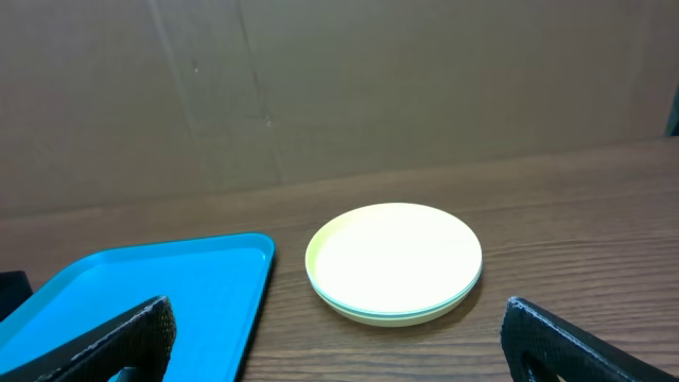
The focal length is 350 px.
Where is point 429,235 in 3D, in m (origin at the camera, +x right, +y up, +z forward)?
(0.108, -0.053, 0.402)

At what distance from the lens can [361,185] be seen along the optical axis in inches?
23.36

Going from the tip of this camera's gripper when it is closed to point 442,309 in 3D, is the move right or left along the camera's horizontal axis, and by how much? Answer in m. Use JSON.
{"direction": "right", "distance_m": 0.092}

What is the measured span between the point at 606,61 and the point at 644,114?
11.9cm

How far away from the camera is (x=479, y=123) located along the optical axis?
584 mm

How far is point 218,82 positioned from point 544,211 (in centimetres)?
53.3

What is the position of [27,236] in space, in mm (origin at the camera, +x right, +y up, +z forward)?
(-570, -86, 628)

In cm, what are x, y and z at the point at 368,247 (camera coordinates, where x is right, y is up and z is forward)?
(3.8, -6.8, 40.6)

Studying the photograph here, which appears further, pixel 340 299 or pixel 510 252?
pixel 510 252

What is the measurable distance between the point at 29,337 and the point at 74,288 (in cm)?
7.9

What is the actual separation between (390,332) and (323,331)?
63 mm

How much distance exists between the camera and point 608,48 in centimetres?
52.0

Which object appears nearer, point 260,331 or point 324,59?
point 260,331

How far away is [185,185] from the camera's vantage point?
676 millimetres

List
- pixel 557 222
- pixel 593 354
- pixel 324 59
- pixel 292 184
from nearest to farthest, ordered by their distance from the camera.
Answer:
pixel 593 354 < pixel 557 222 < pixel 324 59 < pixel 292 184

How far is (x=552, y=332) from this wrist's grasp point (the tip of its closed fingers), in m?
0.052

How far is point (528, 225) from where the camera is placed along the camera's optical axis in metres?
0.413

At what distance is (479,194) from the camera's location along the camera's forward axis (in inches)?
19.58

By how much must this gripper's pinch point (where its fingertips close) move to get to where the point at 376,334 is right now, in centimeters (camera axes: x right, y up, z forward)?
(3.6, -9.5, 21.2)

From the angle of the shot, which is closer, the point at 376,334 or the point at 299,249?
the point at 376,334

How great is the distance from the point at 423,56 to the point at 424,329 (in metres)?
0.416

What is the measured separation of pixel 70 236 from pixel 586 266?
2.495 ft

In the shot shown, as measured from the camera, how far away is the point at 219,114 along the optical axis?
60.8 centimetres

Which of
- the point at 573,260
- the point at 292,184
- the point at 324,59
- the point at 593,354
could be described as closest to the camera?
the point at 593,354

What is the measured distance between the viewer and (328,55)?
554 mm

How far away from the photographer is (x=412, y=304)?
32.2 centimetres

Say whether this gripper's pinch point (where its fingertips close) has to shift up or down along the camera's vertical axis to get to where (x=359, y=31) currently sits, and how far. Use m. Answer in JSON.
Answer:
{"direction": "up", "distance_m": 0.281}
